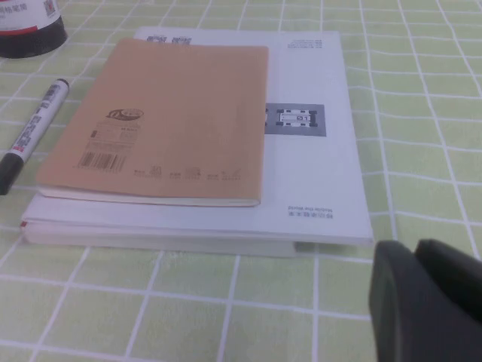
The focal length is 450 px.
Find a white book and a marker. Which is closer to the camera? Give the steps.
White book: at (313, 201), depth ≈ 28.7 cm
Marker: at (13, 160), depth ≈ 34.5 cm
Compare the depths: 28.7 < 34.5
Answer: white book
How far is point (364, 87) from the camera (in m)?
0.42
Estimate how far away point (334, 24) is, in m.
0.53
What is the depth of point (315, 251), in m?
0.28
